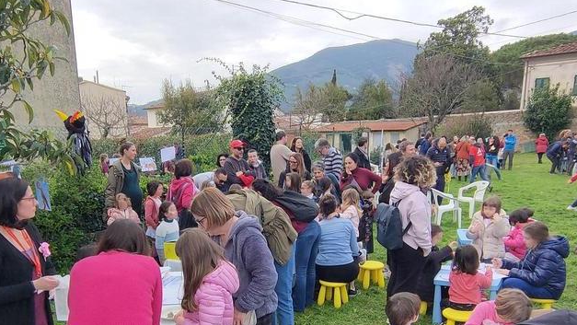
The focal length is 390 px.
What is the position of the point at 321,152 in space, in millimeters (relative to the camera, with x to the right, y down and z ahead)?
(615, -184, 7074)

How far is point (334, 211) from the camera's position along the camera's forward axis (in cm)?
453

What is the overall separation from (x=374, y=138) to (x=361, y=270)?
23940 mm

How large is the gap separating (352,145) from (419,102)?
1491 cm

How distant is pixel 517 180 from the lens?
1288cm

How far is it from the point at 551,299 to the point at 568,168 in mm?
13042

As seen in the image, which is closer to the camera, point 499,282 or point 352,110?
point 499,282

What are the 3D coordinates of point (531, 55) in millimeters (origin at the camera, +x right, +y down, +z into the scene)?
(17513, -7690, 27146)

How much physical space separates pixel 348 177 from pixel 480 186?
3753 millimetres

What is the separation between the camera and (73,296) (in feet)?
6.12

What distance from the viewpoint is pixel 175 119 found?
28.4 metres

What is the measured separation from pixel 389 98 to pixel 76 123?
114 feet

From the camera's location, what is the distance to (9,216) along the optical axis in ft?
7.90

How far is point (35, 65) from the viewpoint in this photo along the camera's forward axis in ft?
8.44

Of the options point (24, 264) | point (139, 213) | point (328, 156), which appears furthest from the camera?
point (328, 156)

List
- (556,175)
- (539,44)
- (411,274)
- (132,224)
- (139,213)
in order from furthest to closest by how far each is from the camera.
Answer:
(539,44) → (556,175) → (139,213) → (411,274) → (132,224)

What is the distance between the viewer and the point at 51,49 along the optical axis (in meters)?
2.54

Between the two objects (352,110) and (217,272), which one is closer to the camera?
(217,272)

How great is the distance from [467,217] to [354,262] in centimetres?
504

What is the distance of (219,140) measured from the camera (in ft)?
42.1

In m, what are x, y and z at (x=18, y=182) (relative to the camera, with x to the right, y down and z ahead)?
(-1.65, 0.13, 2.45)

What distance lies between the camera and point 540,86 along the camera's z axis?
26637 mm

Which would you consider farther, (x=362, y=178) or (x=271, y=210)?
(x=362, y=178)
